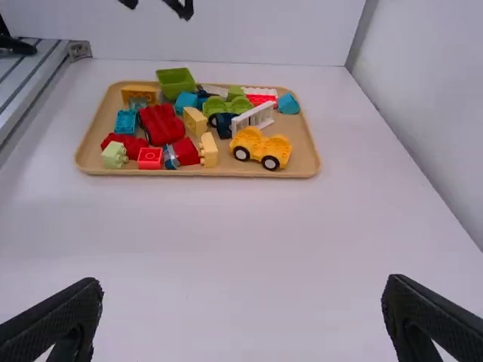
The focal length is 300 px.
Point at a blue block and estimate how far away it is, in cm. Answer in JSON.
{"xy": [289, 105], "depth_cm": 57.5}
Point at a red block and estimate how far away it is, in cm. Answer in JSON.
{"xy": [149, 157], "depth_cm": 43.6}
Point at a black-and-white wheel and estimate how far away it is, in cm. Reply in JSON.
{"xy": [270, 162], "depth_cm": 45.6}
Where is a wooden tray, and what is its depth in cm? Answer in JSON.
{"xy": [304, 162], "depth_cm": 48.8}
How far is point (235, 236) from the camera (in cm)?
37.9
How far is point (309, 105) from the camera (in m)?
0.619
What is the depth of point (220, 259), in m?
0.354
